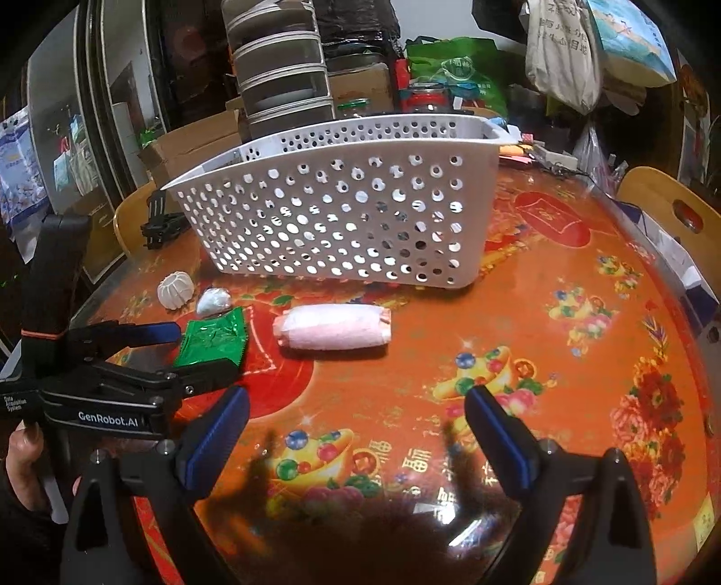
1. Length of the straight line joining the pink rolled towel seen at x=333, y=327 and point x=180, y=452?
I'd say 4.7 inches.
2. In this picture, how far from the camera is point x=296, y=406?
About 6.5 inches from the camera.
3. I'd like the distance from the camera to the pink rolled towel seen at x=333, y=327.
I'd estimate 6.7 inches.
